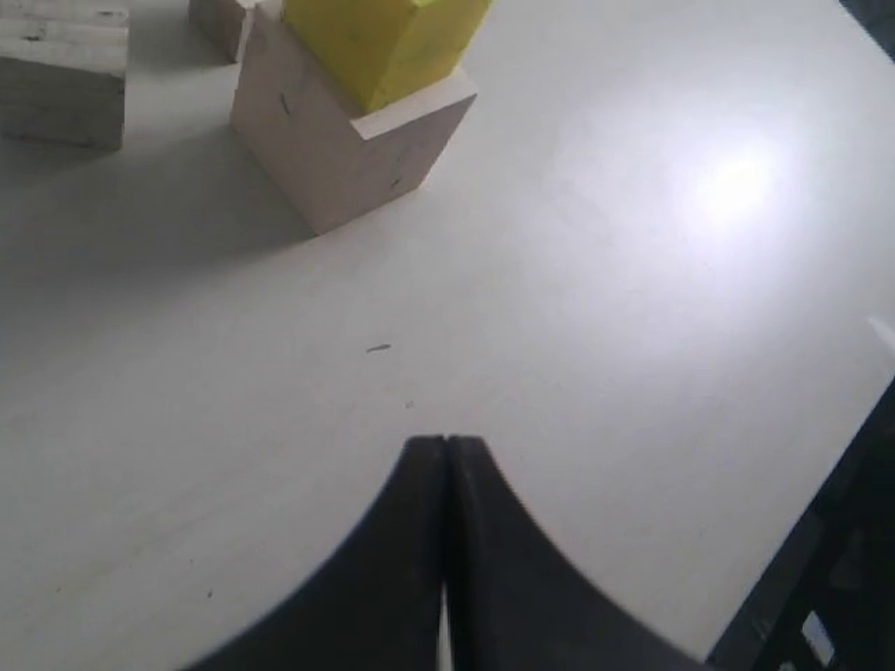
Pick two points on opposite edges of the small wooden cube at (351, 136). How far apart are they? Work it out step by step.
Actual size ≈ 10.7 cm
Edges: (236, 93), (431, 167)
Size in the image = √((431 - 236)² + (167 - 93)²) = 209 px
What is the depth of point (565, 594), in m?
0.072
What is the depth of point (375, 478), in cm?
31.6
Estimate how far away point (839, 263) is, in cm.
55.8
